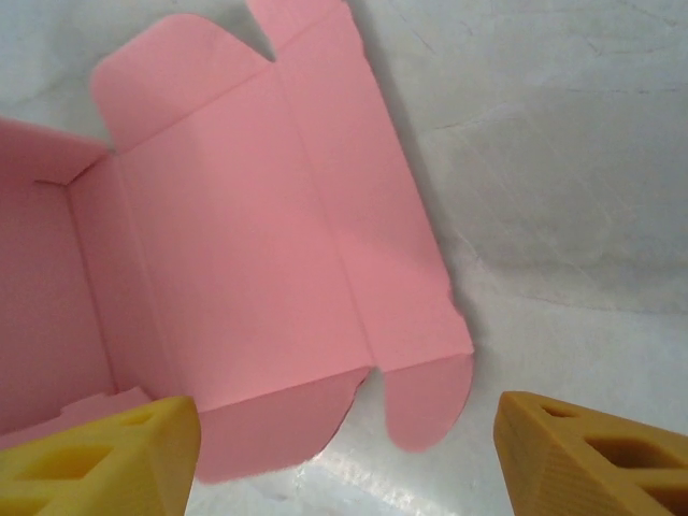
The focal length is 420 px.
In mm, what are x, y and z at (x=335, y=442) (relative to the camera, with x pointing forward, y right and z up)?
(179, -1, -78)

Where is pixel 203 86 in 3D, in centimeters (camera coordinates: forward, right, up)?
(20.5, -6.6, 8.4)

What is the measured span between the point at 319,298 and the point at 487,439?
86 millimetres

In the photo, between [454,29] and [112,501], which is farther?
[454,29]

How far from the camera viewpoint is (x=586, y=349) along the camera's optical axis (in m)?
0.148

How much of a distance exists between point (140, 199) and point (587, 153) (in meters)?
0.203

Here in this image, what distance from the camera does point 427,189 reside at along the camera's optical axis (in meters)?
0.168

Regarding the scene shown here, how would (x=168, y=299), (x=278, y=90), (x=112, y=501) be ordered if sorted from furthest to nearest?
(x=168, y=299)
(x=278, y=90)
(x=112, y=501)

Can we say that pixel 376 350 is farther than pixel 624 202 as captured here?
Yes

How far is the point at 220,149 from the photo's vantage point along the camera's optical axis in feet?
0.660

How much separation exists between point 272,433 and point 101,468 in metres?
0.132

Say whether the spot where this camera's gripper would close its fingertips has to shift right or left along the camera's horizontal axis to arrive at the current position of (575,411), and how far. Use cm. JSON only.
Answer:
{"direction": "right", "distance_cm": 4.3}

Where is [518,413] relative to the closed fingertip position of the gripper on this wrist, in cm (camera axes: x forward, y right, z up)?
(-1.1, 3.4, 0.5)

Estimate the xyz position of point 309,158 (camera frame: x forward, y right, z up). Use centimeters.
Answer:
(18.5, -1.3, 4.4)

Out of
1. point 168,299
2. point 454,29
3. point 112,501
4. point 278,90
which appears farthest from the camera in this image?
point 168,299

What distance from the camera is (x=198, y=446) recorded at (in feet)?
0.312

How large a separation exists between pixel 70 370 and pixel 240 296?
3.66 inches

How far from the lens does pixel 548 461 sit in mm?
71

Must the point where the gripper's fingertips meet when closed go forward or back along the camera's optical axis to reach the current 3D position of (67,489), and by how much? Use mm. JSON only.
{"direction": "back", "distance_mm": 34}

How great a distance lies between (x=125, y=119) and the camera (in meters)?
0.222

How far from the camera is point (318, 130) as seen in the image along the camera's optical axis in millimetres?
184

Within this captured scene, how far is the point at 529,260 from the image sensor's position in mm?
154

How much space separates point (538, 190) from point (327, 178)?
8.3cm

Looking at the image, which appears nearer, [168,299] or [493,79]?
[493,79]

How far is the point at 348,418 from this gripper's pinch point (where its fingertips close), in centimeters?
9.1

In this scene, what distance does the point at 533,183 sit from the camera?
154mm

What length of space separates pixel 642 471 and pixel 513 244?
10.6cm
